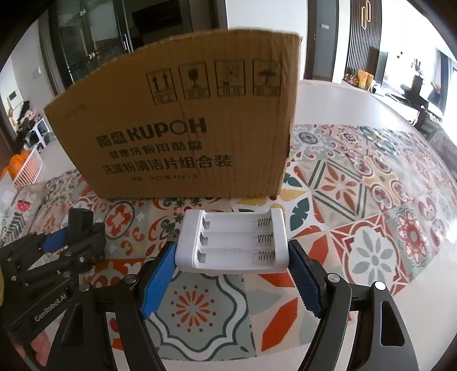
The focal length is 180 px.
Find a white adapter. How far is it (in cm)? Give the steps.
Position in the image: (214, 242)
Opposite edges: (177, 242), (287, 241)
Apparent size = sqrt((287 - 177)^2 + (242 - 241)^2) = 110 px
Real size ≈ 7.3 cm
Distance = focal length * real size / apparent size = 180 * 7.3 / 110 = 11.9 cm
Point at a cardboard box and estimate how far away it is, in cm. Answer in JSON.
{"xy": [194, 114], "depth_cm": 10.6}
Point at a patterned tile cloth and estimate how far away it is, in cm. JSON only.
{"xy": [367, 199], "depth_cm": 17.4}
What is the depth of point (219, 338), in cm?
10.8
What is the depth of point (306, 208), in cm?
17.5
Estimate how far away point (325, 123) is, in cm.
28.0
